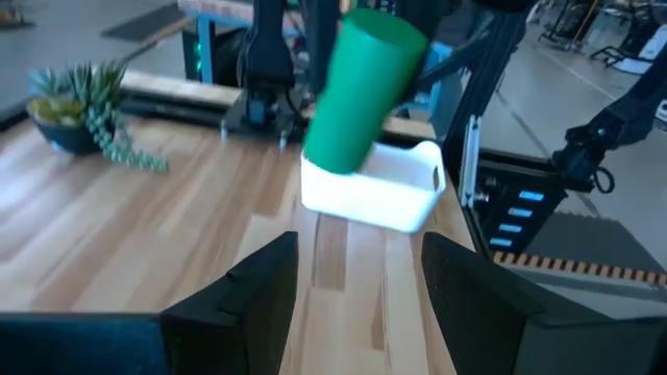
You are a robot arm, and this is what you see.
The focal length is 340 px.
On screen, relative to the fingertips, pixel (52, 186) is higher.
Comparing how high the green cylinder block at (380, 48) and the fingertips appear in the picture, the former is higher.
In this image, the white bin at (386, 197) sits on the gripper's right.
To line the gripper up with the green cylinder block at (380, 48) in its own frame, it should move 0.5 centimetres to the right and 6.1 centimetres up.
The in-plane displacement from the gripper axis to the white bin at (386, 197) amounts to 5.5 centimetres to the right and 10.5 centimetres down.
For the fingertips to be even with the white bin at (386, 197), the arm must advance 31.9 centimetres.
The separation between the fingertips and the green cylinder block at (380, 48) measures 6.6 centimetres.
